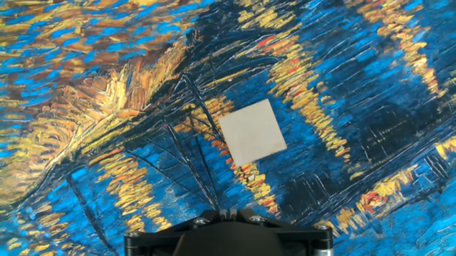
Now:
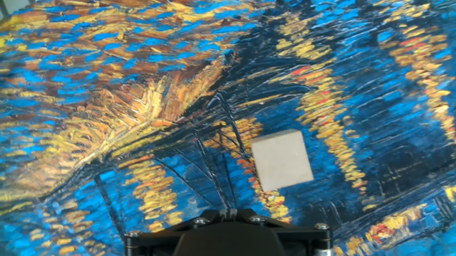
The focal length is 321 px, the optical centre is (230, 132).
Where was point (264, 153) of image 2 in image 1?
[233, 127]
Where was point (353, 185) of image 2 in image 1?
[336, 154]
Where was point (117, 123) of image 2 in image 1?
[84, 118]
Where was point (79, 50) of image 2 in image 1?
[38, 50]
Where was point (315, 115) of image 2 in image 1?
[287, 85]
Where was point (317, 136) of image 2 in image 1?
[292, 107]
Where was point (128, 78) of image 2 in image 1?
[90, 71]
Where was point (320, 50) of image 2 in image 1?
[284, 18]
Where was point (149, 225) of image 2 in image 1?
[127, 220]
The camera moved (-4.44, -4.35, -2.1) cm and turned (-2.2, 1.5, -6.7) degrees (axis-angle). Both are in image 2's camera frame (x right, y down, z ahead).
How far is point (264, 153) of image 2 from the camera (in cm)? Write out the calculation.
In image 1: (233, 127)
Lens distortion: small
With the camera's turn undone = (233, 127) rotated by (2.2, -1.5, 6.7) degrees = (226, 115)
Shift in x = 226 − 264 = -38 px
Pixels from centre = 226 − 230 = -4 px
Depth = (focal length × move right − pixels from centre × move ahead) ÷ shift = (321 × (-4.44) − (-4) × (-2.1)) ÷ (-38) = (-1425.24 − 8.4) ÷ (-38) = -1433.64 ÷ (-38) = 37.7 cm
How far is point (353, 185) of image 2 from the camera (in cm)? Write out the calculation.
In image 1: (336, 154)
Lens distortion: small
With the camera's turn undone = (336, 154) rotated by (2.2, -1.5, 6.7) degrees = (324, 153)
Shift in y = 153 − 185 = -32 px
Pixels from centre = 153 − 132 = 21 px
Depth = (focal length × move down − pixels from centre × move ahead) ÷ shift = (321 × (-4.35) − 21 × (-2.1)) ÷ (-32) = (-1396.35 − (-44.1)) ÷ (-32) = -1352.25 ÷ (-32) = 42.3 cm
